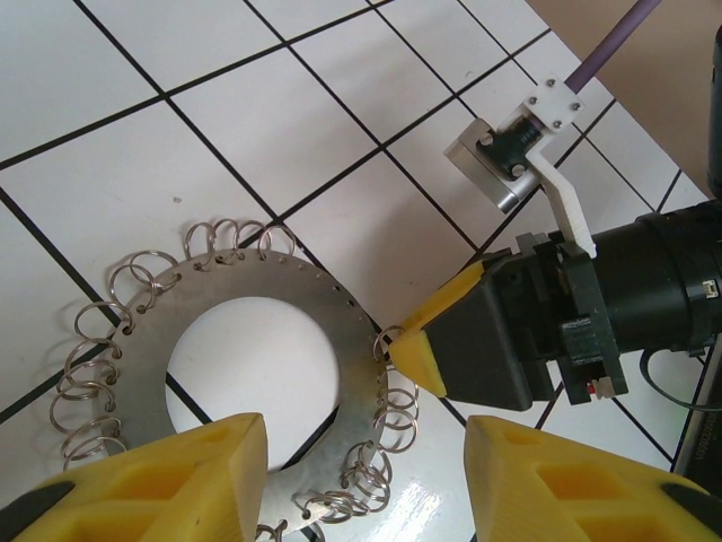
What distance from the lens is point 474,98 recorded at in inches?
14.61

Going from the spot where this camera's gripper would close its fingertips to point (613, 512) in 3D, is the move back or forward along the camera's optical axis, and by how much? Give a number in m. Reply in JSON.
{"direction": "back", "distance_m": 0.035}

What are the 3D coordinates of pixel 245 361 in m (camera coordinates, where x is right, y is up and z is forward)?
(-0.057, -0.044, 0.224)

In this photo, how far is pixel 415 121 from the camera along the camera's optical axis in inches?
13.17

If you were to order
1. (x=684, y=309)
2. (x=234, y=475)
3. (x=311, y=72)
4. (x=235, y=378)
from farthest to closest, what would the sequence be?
(x=311, y=72) → (x=235, y=378) → (x=684, y=309) → (x=234, y=475)

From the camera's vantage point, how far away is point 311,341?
0.241 meters

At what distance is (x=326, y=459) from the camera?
221 mm

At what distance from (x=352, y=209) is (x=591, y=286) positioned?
0.155m

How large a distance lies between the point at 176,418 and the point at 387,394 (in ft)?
0.353

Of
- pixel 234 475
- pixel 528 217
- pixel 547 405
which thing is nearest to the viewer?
pixel 234 475

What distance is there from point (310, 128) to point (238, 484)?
25.6cm

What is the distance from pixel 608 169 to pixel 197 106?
1.171 ft

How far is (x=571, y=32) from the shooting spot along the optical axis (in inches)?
19.81

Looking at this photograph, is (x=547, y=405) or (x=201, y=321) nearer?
(x=201, y=321)

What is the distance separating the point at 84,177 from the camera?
22.6cm

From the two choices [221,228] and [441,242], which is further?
[441,242]

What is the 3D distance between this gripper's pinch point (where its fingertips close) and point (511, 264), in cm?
12.3

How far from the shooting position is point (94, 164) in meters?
0.231

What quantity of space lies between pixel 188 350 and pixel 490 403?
143 mm

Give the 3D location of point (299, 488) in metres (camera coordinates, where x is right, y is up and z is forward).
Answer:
(-0.028, -0.102, 0.212)

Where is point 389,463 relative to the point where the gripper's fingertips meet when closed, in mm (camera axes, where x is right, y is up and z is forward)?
(15, -65, 139)

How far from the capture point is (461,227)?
31.3cm

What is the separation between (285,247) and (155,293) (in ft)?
0.241

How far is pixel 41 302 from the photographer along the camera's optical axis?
7.84 inches

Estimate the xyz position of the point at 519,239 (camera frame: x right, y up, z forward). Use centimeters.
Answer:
(8.3, 1.7, 23.1)

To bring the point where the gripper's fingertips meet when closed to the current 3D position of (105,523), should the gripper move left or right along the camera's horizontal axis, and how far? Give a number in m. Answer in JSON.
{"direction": "left", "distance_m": 0.035}

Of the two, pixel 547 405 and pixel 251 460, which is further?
pixel 547 405
